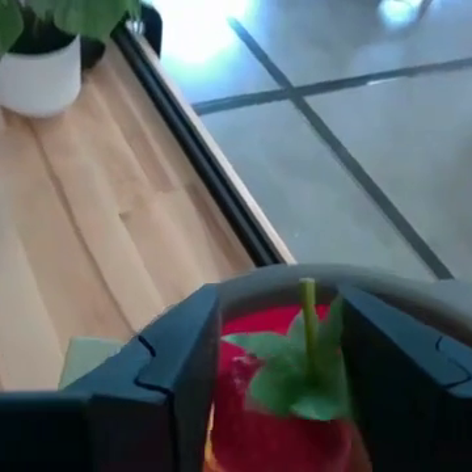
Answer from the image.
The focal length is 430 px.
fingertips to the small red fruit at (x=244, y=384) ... 2 cm
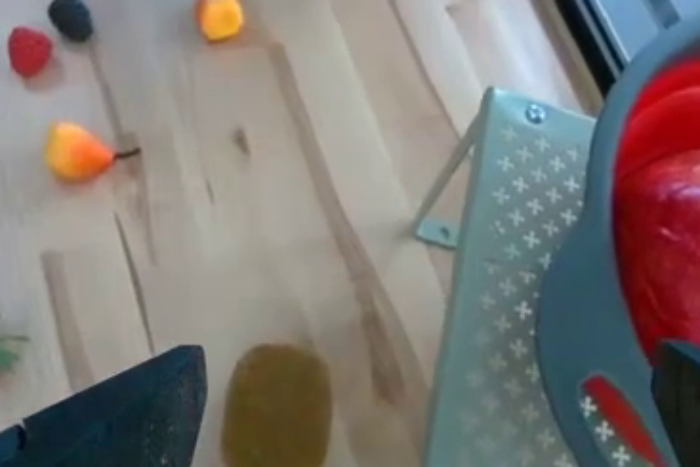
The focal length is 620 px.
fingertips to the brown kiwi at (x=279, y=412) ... 21 cm
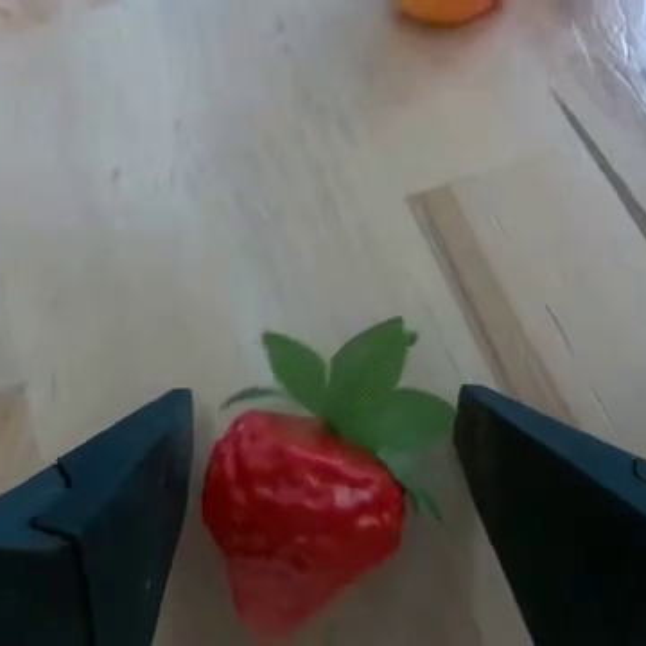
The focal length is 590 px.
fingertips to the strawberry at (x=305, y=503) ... 3 cm
